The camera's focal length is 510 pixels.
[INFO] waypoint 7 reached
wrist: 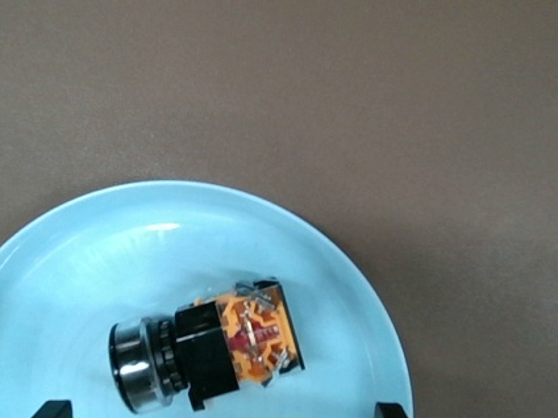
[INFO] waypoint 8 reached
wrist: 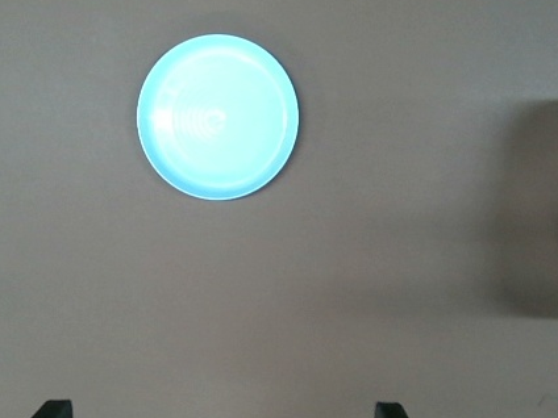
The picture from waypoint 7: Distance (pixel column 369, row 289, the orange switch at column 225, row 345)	2.3 inches
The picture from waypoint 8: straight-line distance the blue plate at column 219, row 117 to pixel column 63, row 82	7.4 inches
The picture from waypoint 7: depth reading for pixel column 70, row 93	8.1 inches
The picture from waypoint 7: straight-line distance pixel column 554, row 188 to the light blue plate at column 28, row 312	8.6 inches
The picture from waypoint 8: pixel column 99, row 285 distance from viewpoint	24.4 inches
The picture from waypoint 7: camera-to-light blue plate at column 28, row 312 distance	7.6 inches
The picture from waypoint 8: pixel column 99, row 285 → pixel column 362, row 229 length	13.0 inches
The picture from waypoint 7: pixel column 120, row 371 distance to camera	6.7 inches
